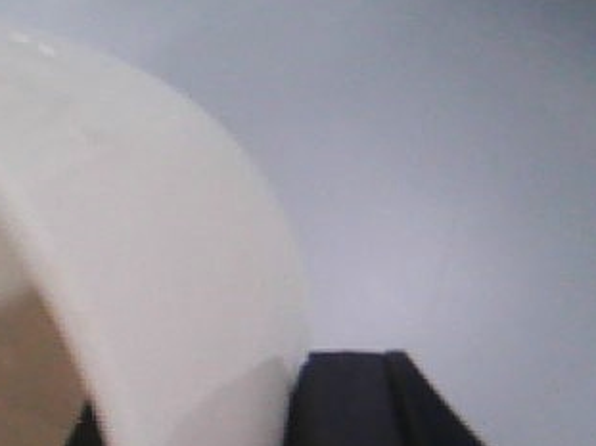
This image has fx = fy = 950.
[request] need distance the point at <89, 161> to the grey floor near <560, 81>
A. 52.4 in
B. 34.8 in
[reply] A
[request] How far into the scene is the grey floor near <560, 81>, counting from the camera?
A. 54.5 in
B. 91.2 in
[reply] A
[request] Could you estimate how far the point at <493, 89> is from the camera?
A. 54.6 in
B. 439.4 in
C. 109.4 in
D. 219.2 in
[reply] A
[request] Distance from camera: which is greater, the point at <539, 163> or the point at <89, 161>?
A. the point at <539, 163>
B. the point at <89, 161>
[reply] A
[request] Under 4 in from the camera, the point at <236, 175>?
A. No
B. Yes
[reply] A
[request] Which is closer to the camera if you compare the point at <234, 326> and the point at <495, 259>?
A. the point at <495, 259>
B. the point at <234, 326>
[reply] B
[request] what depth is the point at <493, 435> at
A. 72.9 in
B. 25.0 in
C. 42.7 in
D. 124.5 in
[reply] C
